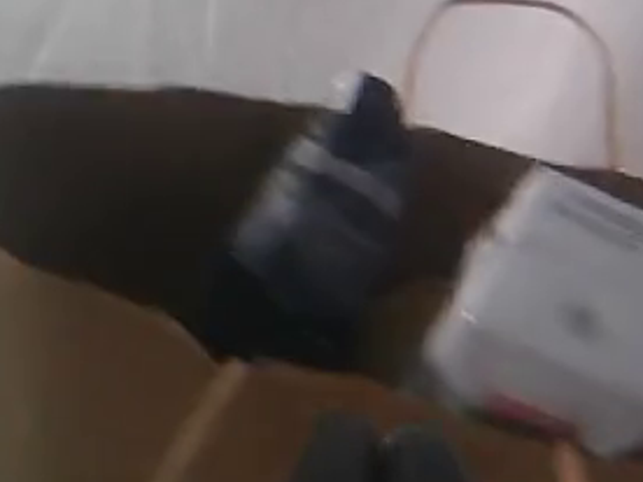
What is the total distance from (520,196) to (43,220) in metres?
0.17

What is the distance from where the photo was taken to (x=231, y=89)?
0.67 metres

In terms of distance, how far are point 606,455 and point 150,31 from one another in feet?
1.67

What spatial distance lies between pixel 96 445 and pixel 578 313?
11.1 cm

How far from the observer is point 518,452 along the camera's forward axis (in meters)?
0.22

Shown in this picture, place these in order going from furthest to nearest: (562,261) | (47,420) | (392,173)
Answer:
(392,173)
(47,420)
(562,261)

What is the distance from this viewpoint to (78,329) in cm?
24.5

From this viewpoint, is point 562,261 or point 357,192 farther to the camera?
point 357,192

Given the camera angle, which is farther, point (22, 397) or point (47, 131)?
point (47, 131)

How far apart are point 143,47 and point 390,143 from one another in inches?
16.32

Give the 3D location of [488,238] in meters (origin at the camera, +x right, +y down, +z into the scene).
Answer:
(0.033, 0.000, 0.226)

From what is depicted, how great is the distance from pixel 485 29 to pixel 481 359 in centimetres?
37.8

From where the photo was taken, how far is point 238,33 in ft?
2.13

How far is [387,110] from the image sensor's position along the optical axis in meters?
0.31

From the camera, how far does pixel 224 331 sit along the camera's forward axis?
26.7 centimetres

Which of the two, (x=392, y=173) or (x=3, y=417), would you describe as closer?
(x=3, y=417)

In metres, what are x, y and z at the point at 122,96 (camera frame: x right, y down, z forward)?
(-0.058, -0.042, 0.337)

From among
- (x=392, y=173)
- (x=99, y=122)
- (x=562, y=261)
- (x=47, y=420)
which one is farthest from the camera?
(x=99, y=122)

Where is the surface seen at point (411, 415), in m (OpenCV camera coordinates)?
(0.018, 0.035, 0.228)

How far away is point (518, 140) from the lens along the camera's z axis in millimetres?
588

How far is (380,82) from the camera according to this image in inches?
12.34

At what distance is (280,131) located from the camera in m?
0.35

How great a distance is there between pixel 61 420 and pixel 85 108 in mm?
108
